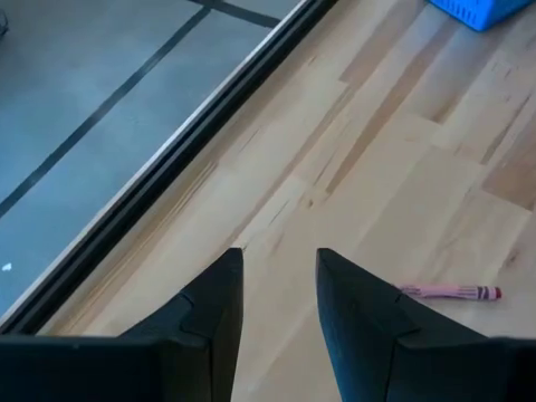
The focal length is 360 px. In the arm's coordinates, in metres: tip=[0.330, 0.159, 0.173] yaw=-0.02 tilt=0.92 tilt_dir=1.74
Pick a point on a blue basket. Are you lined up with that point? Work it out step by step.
Blue basket: pixel (479, 20)
Going straight down, the gripper lands at: (328, 358)
Gap right in the picture ≈ 0.180 m
Gap up in the picture ≈ 0.291 m
Picture right, in the arm's axes = (cos(yaw), sin(yaw)) = (cos(-0.02), sin(-0.02)) = (1.000, -0.020)
Picture up, in the arm's axes = (-sin(yaw), cos(yaw)) = (0.020, 1.000)
Move = gap right · picture right + gap up · picture up = 0.180 · (1.000, -0.020) + 0.291 · (0.020, 1.000) = (0.186, 0.287) m
Target = tip + move = (0.330, 0.159) + (0.186, 0.287) = (0.516, 0.446) m
Length of the move = √(0.186² + 0.287²) = 0.342 m
Lined up (within 0.02 m)? 0.342 ≥ 0.02, so no
